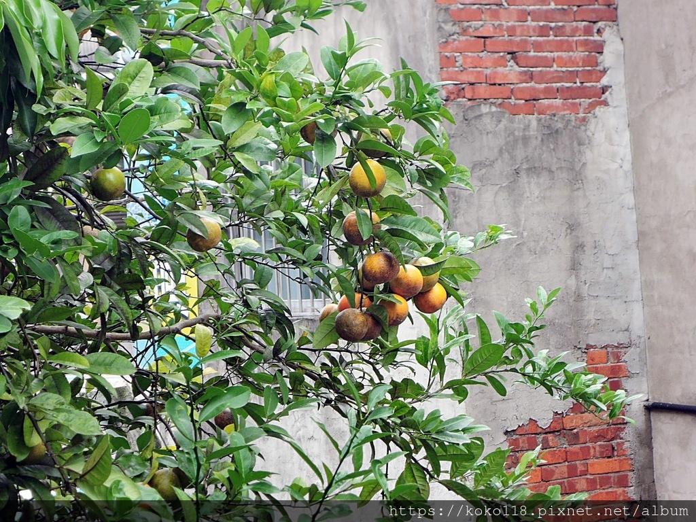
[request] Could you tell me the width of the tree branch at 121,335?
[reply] around 0.02m
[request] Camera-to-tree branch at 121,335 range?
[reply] around 2.30m
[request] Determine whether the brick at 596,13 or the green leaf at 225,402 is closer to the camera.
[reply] the green leaf
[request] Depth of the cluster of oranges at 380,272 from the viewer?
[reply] around 2.07m
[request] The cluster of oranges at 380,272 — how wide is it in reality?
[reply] around 0.24m
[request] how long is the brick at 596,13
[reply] around 0.18m
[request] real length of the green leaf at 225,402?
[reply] around 0.10m
